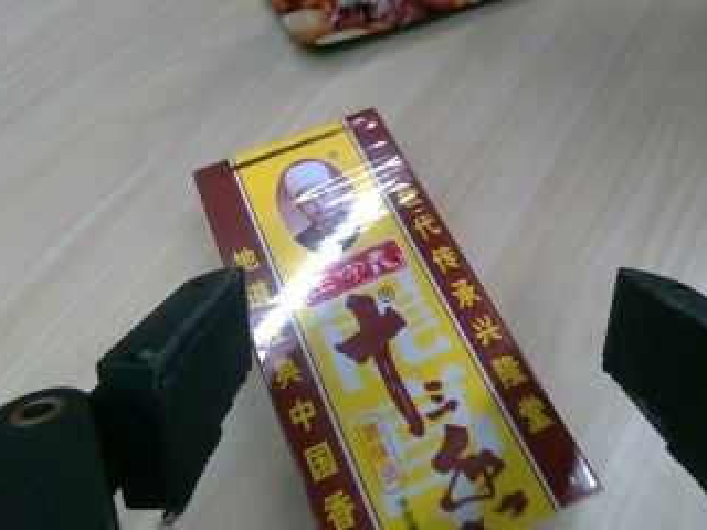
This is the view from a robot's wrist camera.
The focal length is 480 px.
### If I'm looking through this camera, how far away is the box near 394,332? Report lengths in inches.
The photo places the box near 394,332 at a depth of 4.6 in.

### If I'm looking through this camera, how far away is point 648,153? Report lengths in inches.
The photo places point 648,153 at a depth of 6.4 in.

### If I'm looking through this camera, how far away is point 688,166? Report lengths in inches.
The photo places point 688,166 at a depth of 6.3 in.

